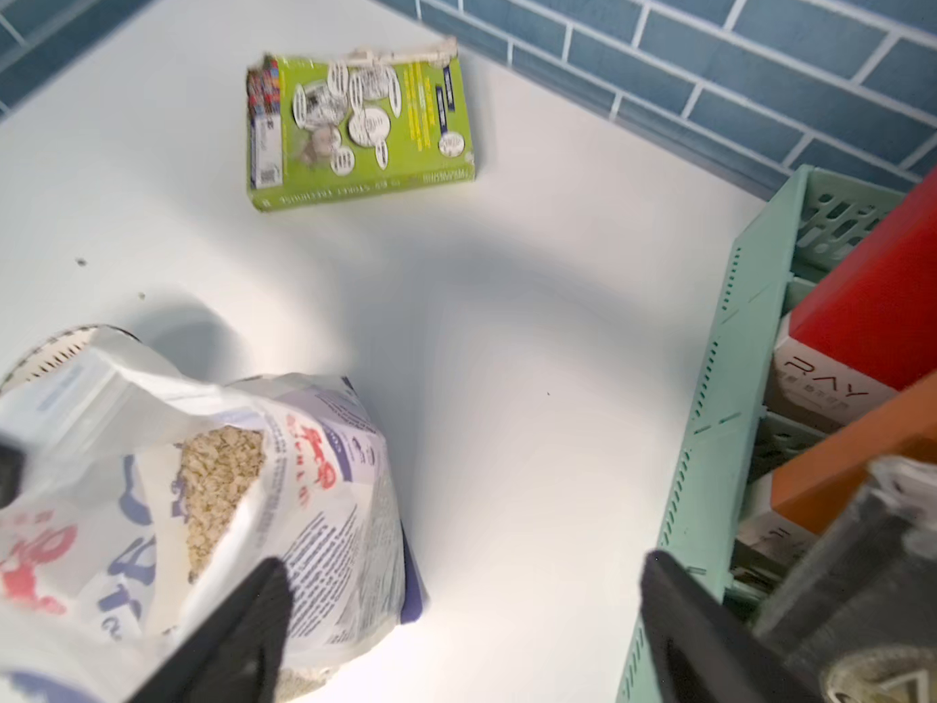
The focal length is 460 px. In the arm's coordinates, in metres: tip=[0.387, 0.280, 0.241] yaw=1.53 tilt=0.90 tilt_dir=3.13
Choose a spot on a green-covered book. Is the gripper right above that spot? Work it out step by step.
Green-covered book: at (360, 129)
Spot straight below the gripper: (465, 550)
Gap right in the picture ≈ -0.089 m
Gap up in the picture ≈ 0.304 m
Picture right, in the arm's axes = (cos(yaw), sin(yaw)) = (cos(1.53), sin(1.53)) = (0.041, 0.999)
Picture up, in the arm's axes = (-sin(yaw), cos(yaw)) = (-0.999, 0.041)
Move = gap right × picture right + gap up × picture up = -0.089 × (0.041, 0.999) + 0.304 × (-0.999, 0.041) = (-0.307, -0.076) m
Goal = tip + move = (0.387, 0.280) + (-0.307, -0.076) = (0.080, 0.204) m
Distance to move = √((-0.307)² + (-0.076)²) = 0.316 m
Lined up (within 0.02 m)? 0.316 ≥ 0.02, so no
